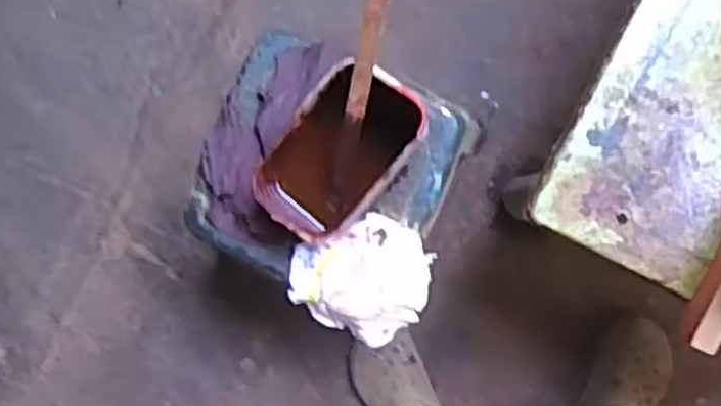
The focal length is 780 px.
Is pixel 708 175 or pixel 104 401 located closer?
pixel 708 175

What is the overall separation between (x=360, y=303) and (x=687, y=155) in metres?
0.373

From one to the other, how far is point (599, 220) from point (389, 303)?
0.804ft

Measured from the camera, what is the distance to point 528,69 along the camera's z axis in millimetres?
1290

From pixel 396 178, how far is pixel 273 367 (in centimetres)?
59.6

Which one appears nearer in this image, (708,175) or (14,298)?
(708,175)

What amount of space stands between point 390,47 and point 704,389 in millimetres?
768

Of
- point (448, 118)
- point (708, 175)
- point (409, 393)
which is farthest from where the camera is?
point (409, 393)

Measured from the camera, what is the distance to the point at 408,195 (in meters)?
0.868

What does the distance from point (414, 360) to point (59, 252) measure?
2.039 feet

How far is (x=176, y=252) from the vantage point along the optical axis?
131.5cm

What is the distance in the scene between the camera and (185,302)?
1329 millimetres

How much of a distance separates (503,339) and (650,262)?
1.896 feet

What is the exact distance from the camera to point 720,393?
4.173 feet

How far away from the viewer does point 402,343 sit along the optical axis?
127.5 centimetres

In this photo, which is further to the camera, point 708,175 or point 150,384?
point 150,384

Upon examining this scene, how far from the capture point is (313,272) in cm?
88.0

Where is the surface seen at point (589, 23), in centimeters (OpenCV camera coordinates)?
(38.2, -30.0, 131.0)

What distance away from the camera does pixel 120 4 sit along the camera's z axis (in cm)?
132.6

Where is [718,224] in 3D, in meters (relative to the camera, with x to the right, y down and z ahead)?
(0.357, 0.022, 0.776)

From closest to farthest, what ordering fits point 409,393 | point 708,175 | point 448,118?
point 708,175, point 448,118, point 409,393

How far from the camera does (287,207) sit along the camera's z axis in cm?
81.9

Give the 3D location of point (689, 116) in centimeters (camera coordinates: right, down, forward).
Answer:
(32.7, -8.6, 77.8)
